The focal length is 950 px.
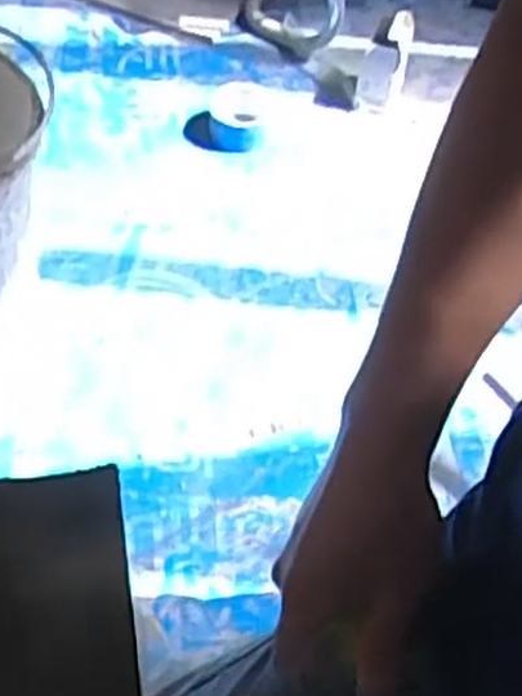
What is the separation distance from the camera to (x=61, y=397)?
1004mm

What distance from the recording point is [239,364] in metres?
1.066

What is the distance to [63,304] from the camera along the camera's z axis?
1.102 metres

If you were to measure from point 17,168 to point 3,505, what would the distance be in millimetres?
435

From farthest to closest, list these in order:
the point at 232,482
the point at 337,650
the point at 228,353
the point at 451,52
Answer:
the point at 451,52, the point at 228,353, the point at 232,482, the point at 337,650

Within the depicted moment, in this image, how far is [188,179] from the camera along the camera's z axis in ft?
4.087

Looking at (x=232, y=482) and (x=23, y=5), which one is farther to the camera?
(x=23, y=5)

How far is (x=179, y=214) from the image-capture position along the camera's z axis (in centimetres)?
120.5

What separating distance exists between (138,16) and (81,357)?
25.51 inches

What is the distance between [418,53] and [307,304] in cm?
47.5

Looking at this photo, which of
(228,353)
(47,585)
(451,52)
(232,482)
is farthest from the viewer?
(451,52)

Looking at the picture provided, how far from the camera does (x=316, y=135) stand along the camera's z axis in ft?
4.292

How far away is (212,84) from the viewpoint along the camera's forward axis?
1346 mm

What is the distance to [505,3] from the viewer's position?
46.7 centimetres

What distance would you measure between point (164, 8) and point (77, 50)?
0.463ft

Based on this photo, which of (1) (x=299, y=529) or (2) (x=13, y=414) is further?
(2) (x=13, y=414)

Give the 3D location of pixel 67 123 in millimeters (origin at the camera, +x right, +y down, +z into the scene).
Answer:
(-268, -305, 1364)

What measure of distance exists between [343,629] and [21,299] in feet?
2.505

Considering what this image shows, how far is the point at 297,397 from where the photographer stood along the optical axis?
1029 millimetres

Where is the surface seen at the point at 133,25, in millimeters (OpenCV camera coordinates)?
(-187, -461, 1462)

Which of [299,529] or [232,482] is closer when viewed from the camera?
[299,529]

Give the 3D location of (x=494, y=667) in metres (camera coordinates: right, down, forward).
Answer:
(0.135, 0.184, 0.531)

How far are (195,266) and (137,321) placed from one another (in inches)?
4.25
